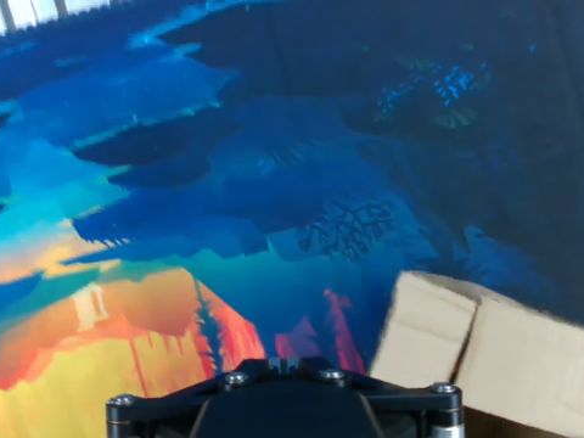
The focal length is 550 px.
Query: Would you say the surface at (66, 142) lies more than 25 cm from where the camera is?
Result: yes
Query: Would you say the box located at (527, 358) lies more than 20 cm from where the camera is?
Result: yes
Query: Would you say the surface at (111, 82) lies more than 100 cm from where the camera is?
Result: no
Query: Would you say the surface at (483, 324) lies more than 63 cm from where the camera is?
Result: no
